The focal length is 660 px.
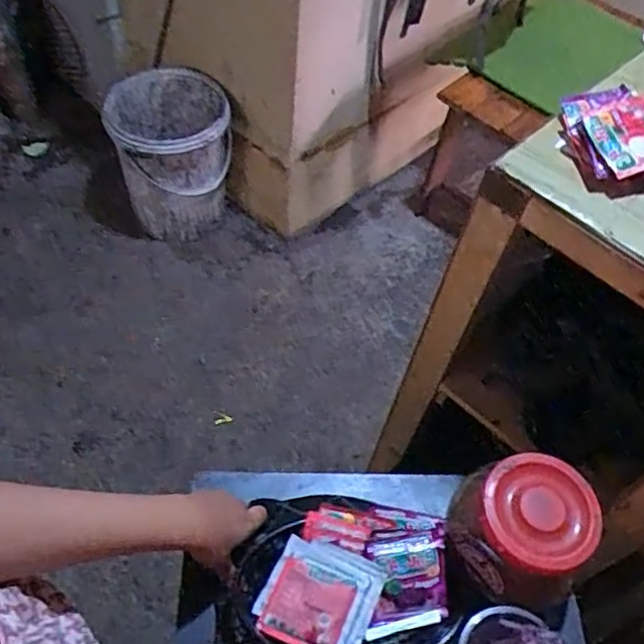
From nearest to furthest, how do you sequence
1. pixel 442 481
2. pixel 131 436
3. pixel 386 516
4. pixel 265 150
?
pixel 386 516
pixel 442 481
pixel 131 436
pixel 265 150

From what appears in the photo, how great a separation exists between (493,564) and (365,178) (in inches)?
53.92

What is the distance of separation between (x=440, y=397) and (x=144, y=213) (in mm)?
1030

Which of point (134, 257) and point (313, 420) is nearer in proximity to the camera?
point (313, 420)

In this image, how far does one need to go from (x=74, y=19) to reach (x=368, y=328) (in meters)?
1.093

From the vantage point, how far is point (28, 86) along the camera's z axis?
167.0 cm

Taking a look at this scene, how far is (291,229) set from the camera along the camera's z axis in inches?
70.38

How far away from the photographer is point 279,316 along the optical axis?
1.602 meters

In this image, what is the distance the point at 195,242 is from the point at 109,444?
54.7 centimetres

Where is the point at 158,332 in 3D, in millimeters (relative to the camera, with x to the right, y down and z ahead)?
(-383, 25, 1550)

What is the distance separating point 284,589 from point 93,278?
1203 mm

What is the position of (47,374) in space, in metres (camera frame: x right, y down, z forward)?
(-0.603, 0.117, 1.451)

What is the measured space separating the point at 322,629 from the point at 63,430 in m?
0.975

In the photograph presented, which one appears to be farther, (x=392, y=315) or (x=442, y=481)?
(x=392, y=315)

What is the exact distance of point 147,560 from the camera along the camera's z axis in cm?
127.9

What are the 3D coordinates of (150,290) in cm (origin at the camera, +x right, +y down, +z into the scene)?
(-41.6, -7.7, 160.4)

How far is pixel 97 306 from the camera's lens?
158.1cm

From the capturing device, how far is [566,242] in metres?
0.586

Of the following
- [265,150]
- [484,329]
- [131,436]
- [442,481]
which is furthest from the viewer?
[265,150]

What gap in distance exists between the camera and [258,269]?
1.693 m

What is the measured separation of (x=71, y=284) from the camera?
62.95 inches

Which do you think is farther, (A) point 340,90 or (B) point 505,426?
(A) point 340,90

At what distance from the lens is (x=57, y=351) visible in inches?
58.70
